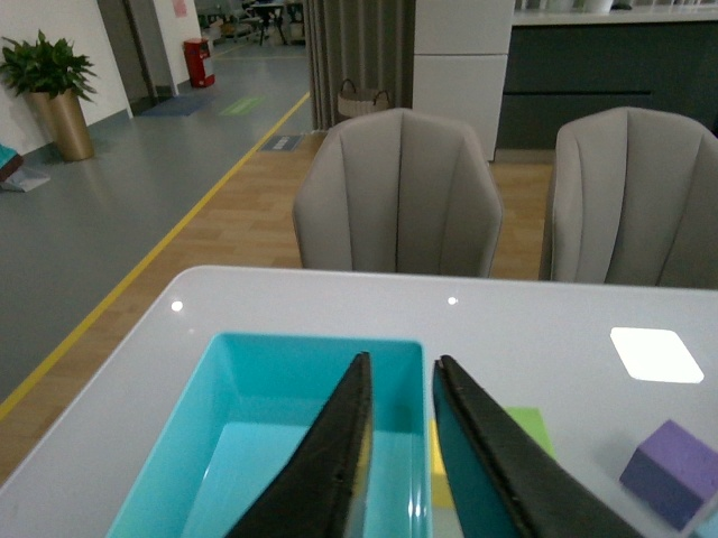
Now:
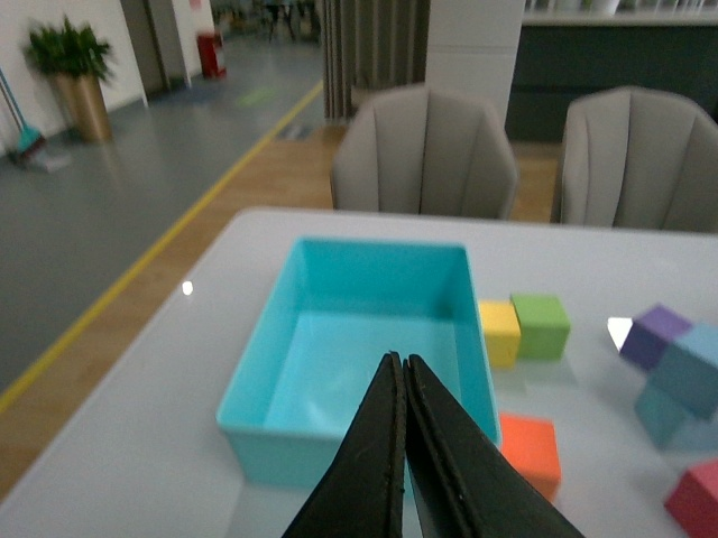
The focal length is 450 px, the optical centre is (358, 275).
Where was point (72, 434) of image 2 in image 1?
out of view
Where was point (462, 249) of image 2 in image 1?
[418, 345]
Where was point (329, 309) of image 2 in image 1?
[263, 412]
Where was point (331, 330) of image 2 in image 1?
[261, 444]
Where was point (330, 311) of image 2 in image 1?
[264, 414]
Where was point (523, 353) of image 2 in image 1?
hidden
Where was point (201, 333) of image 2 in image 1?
[103, 450]
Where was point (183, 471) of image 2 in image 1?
out of view
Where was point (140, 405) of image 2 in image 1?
out of view
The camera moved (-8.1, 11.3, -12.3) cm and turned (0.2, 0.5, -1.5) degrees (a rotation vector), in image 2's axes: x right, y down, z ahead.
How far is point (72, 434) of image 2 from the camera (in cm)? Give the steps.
Match in image 1: out of view, so can't triangulate
Depth by eye ≈ 49.1 cm
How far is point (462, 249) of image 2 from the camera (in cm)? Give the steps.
Match in image 1: (418, 345)
Lens distortion: small
Corrected for the turn = (418, 345) rotated by (-0.2, -0.5, 1.5) degrees = (412, 348)
Shift in y = 348 − 249 = 99 px
Pixels from centre = 348 − 275 = 73 px
Depth = (focal length × move down − pixels from centre × move ahead) / shift = (450 × 11.3 − 73 × (-12.3)) / 99 = (5085 − (-897.9)) / 99 = 5982.9 / 99 = 60.4 cm
